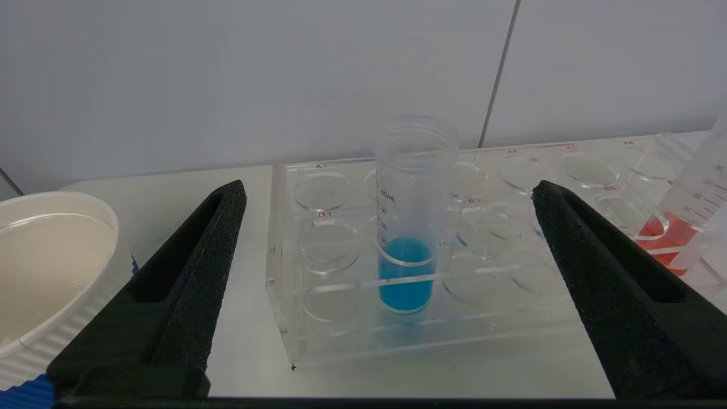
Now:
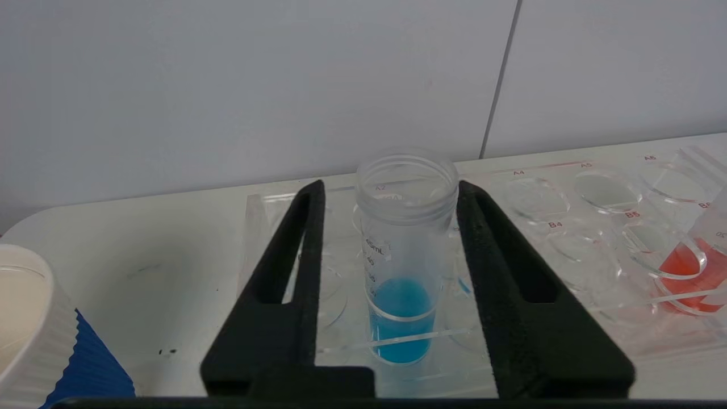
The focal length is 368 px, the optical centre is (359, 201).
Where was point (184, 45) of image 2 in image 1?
[213, 32]
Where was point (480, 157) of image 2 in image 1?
[480, 144]
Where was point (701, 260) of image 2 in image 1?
[665, 226]
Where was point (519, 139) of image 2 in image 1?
[516, 130]
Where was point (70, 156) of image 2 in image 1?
[102, 133]
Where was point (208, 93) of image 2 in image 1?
[232, 77]
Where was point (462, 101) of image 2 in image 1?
[464, 93]
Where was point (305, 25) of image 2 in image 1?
[323, 17]
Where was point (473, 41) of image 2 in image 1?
[475, 37]
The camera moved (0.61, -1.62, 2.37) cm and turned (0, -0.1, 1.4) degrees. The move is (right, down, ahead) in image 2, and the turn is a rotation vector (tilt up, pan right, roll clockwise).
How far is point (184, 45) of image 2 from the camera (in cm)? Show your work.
Match in image 1: (213, 32)
Lens distortion: small
Corrected for the turn = (213, 32) rotated by (0, 0.1, -1.4) degrees = (210, 36)
Shift in x = 210 - 184 = 26 px
Pixels from centre = 210 - 359 = -149 px
Depth = (focal length · move right - pixels from centre · move ahead) / shift = (368 · 0.61 - (-149) · 2.37) / 26 = (224.48 - (-353.13)) / 26 = 577.61 / 26 = 22.2 cm
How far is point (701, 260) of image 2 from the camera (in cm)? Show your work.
Match in image 1: (665, 226)
Lens distortion: small
Corrected for the turn = (665, 226) rotated by (0, 0.1, -1.4) degrees = (667, 219)
Shift in y = 219 - 260 = -41 px
Pixels from centre = 219 - 201 = 18 px
Depth = (focal length · move down - pixels from centre · move ahead) / shift = (368 · (-1.62) - 18 · 2.37) / (-41) = (-596.16 - 42.66) / (-41) = -638.82 / (-41) = 15.6 cm
